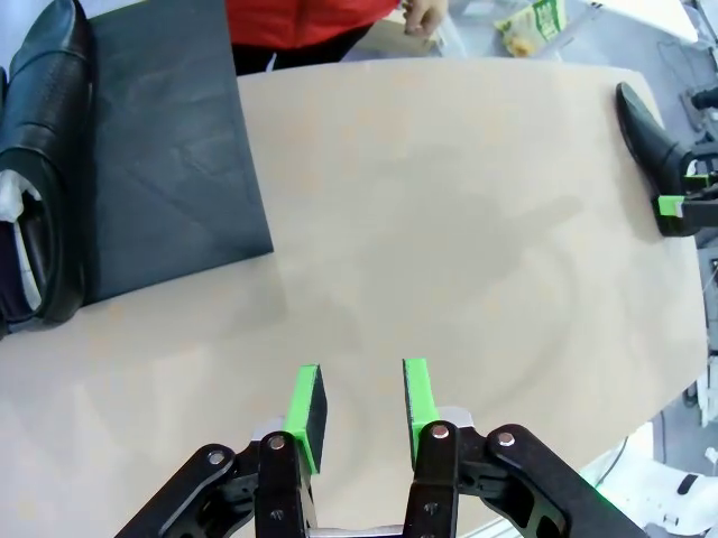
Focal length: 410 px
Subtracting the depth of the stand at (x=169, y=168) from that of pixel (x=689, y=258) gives 26.8 cm.
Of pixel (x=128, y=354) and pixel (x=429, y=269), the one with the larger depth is pixel (x=429, y=269).
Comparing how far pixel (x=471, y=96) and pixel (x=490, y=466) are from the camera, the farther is pixel (x=471, y=96).
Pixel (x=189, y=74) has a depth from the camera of 28.9 cm.
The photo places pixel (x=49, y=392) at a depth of 33.0 cm.
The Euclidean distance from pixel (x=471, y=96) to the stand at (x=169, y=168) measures 36.8 cm.
